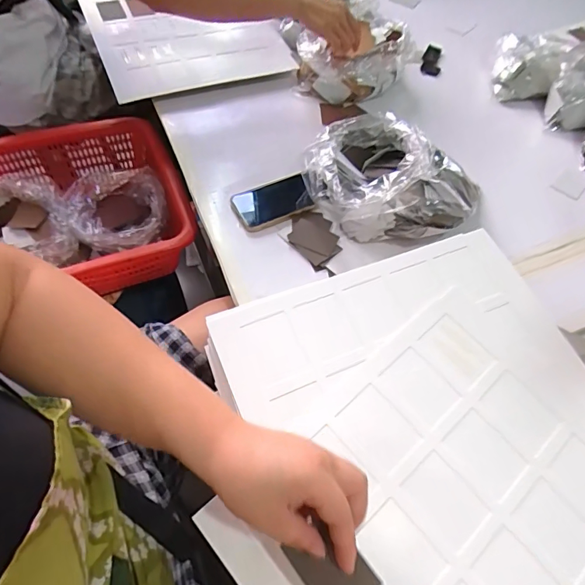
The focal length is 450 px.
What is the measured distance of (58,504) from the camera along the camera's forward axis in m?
0.242

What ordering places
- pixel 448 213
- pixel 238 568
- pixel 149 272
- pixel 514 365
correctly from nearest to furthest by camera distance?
pixel 238 568
pixel 514 365
pixel 448 213
pixel 149 272

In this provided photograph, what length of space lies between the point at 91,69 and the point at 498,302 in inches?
34.87

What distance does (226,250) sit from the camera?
0.658 metres

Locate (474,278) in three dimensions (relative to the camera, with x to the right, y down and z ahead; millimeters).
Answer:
(206, -15, 503)

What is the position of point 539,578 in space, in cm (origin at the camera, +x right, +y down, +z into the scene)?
(20.7, 24.0, 37.4)

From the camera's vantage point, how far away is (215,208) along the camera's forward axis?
2.303ft

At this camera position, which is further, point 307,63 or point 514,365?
point 307,63

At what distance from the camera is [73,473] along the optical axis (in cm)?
26.5

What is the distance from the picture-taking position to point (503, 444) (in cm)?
42.2

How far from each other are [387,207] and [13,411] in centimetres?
49.7

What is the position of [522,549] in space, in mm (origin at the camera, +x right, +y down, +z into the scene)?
(197, 220, 382)

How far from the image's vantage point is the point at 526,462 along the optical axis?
417 mm

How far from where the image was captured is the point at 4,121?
917 mm

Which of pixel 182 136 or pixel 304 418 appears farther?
pixel 182 136

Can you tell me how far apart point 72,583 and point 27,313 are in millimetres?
187

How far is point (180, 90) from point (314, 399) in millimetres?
644

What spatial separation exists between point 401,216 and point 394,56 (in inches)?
14.50

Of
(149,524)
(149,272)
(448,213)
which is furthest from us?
(149,272)

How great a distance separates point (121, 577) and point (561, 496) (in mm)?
381

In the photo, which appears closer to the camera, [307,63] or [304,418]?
[304,418]

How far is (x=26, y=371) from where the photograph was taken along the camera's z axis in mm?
331

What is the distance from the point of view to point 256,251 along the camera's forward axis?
0.661 meters
